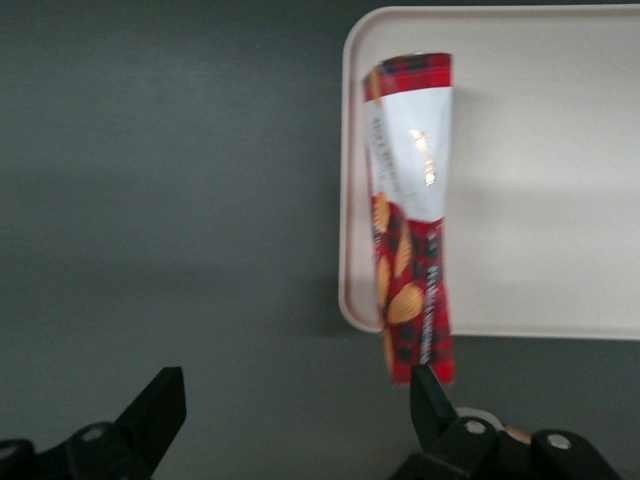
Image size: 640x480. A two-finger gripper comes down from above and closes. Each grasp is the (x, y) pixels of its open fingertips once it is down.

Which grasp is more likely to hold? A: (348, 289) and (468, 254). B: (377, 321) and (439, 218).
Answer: A

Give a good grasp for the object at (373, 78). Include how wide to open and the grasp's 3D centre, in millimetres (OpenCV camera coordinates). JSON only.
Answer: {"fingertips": [[367, 232], [451, 226]], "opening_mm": 54, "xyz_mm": [56, -10, 251]}

